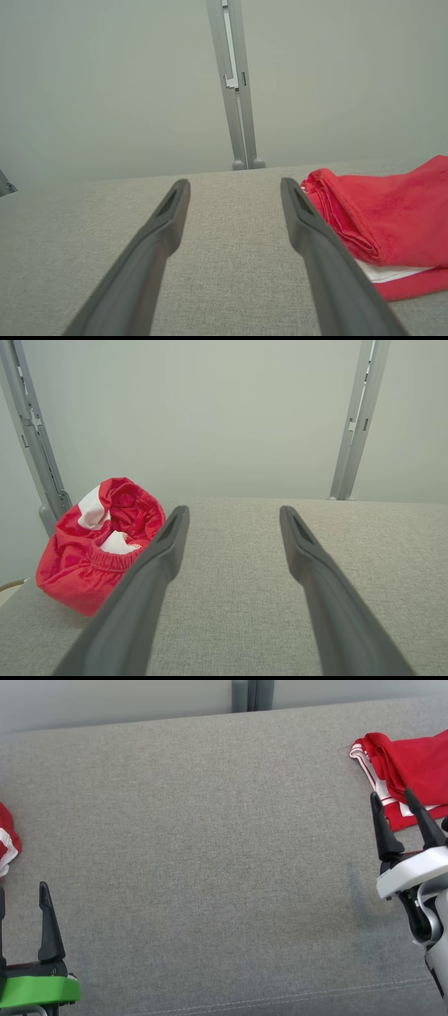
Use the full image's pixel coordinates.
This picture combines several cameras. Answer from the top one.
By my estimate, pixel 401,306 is 18.8 cm from the camera.
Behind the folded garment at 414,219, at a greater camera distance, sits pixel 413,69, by 33.1 cm.
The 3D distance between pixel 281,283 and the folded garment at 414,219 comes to 14.6 cm.
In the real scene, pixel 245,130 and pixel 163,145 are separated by 26.9 cm, point to point.
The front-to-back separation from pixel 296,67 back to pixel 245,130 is 10.6 cm.
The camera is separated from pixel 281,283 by 22.4 cm.
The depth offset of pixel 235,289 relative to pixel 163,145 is -52.7 cm.
